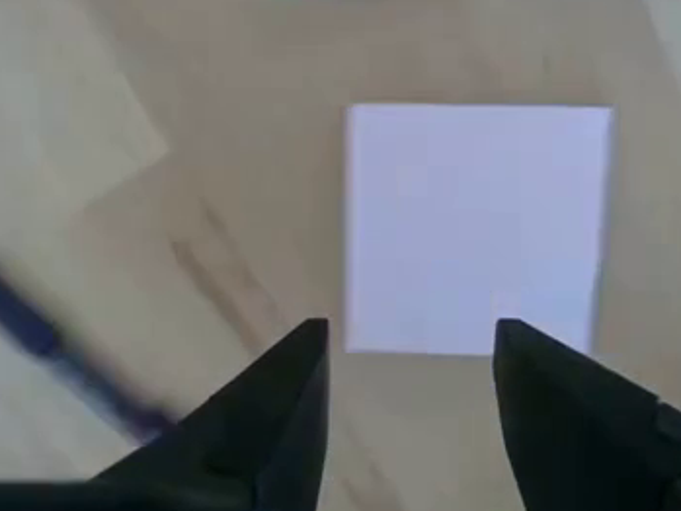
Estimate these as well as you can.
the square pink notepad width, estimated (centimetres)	7.9
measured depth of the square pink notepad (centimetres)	19.2
